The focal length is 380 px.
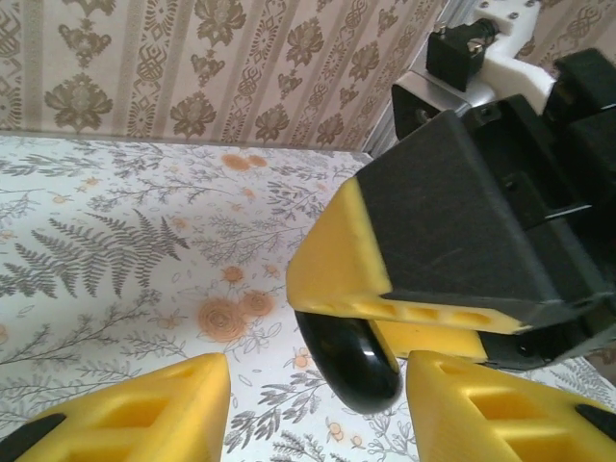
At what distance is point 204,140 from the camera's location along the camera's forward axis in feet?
1.869

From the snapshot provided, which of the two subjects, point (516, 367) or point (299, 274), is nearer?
point (299, 274)

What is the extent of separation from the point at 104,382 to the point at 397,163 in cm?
24.9

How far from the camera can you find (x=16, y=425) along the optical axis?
21.2cm

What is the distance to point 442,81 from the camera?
15.3cm

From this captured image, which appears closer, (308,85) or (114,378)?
(114,378)

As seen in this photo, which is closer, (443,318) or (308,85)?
(443,318)

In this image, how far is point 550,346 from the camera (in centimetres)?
12.9

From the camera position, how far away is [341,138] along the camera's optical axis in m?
0.760

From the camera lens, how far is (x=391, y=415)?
327 millimetres

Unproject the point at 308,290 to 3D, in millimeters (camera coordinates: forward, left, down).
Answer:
(105, 1, 16)

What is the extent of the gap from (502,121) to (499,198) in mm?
35

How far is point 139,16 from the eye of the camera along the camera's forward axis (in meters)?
0.406

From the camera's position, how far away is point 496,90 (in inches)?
5.62

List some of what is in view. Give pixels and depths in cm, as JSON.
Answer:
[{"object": "case", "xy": [349, 364], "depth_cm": 10.9}]

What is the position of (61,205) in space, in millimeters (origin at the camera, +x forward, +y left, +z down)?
(340, 229, -24)

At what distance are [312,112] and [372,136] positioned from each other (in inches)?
7.59

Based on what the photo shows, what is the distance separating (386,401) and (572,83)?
0.102 metres
